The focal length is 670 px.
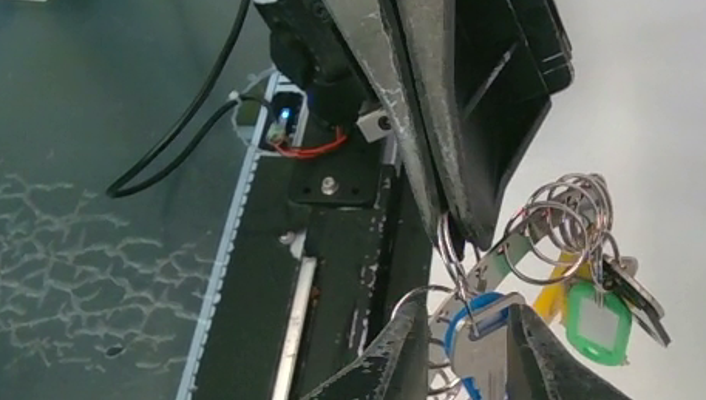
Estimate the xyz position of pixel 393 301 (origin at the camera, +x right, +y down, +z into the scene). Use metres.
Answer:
(0.031, 0.076, 0.496)

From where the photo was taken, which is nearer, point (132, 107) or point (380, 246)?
point (380, 246)

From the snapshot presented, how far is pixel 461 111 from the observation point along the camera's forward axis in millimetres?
171

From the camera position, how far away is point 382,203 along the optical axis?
1.751 ft

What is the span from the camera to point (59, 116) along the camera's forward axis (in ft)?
2.19

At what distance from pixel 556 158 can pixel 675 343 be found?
0.17 metres

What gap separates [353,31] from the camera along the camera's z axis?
186 millimetres

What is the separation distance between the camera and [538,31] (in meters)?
0.21

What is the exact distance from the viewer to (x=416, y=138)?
0.558 feet

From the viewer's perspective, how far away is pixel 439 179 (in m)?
0.17

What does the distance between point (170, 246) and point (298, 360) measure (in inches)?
5.93

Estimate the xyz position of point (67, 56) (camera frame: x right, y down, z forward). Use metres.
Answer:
(-0.270, -0.137, 0.712)

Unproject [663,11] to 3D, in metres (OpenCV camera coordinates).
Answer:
(0.282, -0.173, 0.576)

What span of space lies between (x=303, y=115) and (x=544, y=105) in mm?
408

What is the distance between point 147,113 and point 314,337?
11.04 inches

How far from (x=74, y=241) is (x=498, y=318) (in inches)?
19.66

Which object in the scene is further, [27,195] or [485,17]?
[27,195]

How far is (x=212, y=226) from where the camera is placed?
56.1 centimetres

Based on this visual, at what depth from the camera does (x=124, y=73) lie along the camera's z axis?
2.229 ft

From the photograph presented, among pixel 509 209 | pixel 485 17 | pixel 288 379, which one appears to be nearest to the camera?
pixel 485 17

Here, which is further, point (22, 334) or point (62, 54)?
point (62, 54)

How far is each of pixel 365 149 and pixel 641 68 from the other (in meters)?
0.25

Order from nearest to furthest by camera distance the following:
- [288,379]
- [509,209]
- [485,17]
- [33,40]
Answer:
[485,17]
[288,379]
[509,209]
[33,40]
